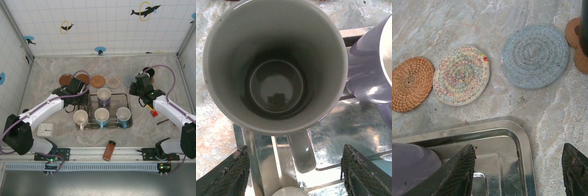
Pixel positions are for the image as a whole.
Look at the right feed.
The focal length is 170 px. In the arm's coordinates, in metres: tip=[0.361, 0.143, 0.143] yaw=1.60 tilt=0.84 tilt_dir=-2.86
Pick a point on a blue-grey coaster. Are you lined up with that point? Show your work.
Blue-grey coaster: at (535, 57)
Spot straight below the gripper: (547, 153)
Error right in the image: about -0.008 m
Error up in the image: about 0.134 m
Image right, in the arm's axes = (cos(yaw), sin(yaw)) = (cos(1.60), sin(1.60)) = (-0.029, 1.000)
Image up, in the arm's axes = (-sin(yaw), cos(yaw)) = (-1.000, -0.029)
Move = error right * image right + error up * image up = -0.008 * (-0.029, 1.000) + 0.134 * (-1.000, -0.029) = (-0.134, -0.012) m
Target = tip + move = (0.361, 0.143) + (-0.134, -0.012) = (0.227, 0.131) m
Length of the move = sqrt((-0.134)^2 + (-0.012)^2) = 0.135 m
Lined up (within 0.02 m)? 0.135 >= 0.02, so no
